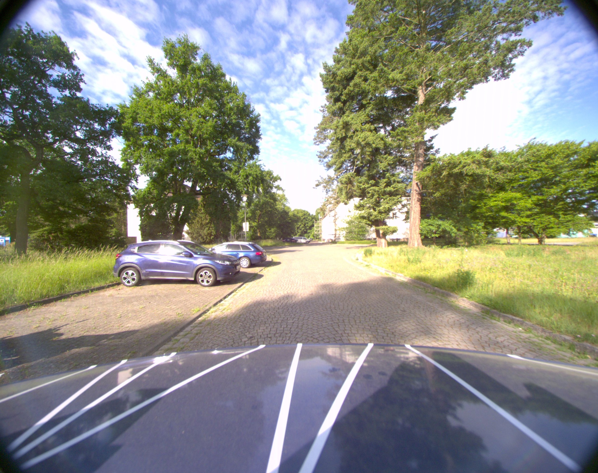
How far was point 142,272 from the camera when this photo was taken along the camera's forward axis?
23.1 feet

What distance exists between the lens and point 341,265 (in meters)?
12.9

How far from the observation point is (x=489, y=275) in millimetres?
6900

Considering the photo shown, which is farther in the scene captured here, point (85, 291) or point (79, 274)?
point (79, 274)

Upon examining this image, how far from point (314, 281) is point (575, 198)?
28777mm

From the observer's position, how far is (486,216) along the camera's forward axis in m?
25.9

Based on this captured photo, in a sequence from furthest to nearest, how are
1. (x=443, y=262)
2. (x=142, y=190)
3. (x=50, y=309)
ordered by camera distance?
(x=142, y=190)
(x=443, y=262)
(x=50, y=309)

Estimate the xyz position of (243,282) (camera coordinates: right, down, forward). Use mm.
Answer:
(-2362, 1778, 8666)

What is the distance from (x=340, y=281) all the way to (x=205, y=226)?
1684 inches

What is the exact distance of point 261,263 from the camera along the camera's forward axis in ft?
38.8

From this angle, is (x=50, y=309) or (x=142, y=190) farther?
(x=142, y=190)

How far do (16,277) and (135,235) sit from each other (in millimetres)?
60206

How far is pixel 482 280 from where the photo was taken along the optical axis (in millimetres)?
5852

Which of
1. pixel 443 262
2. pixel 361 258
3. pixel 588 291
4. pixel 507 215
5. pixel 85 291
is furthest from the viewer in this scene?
pixel 507 215

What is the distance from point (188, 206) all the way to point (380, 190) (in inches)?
797

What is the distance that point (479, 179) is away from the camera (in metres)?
13.8

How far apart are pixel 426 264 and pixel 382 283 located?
361cm

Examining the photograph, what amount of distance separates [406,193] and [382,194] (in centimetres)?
668

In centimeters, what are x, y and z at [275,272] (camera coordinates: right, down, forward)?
(-129, 173, 1095)

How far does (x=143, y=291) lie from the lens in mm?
7205

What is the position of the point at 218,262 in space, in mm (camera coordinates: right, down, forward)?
(-2878, 808, 7367)

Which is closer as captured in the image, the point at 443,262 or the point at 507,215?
the point at 443,262

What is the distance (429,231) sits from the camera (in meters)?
17.4
